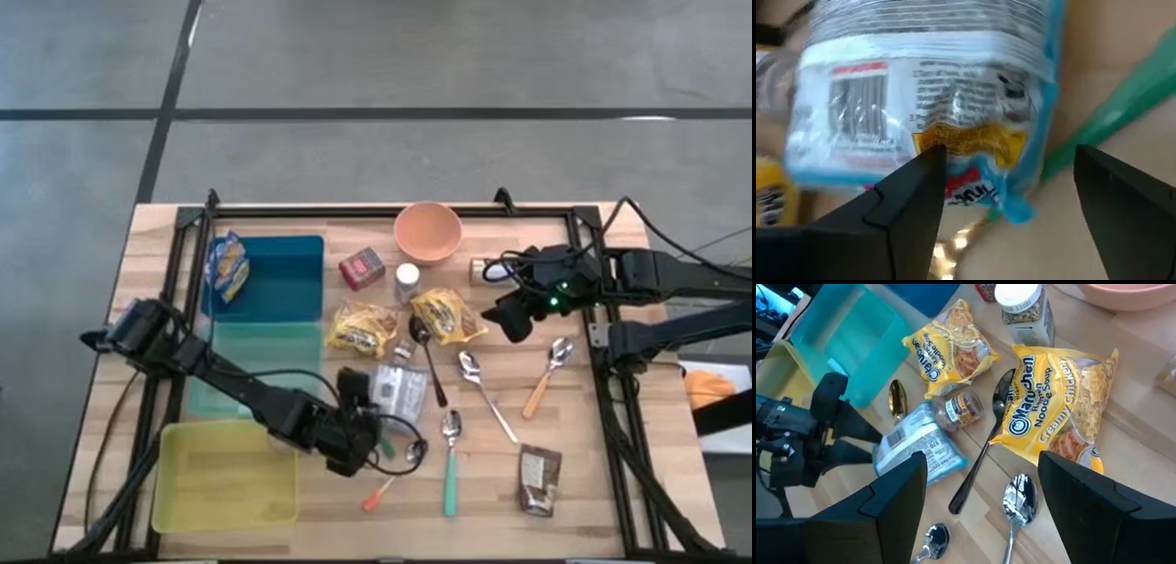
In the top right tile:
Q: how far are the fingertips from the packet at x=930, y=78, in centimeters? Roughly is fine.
approx. 4 centimeters
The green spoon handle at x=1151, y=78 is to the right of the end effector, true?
yep
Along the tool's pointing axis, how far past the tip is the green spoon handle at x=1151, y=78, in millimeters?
approx. 17 millimeters
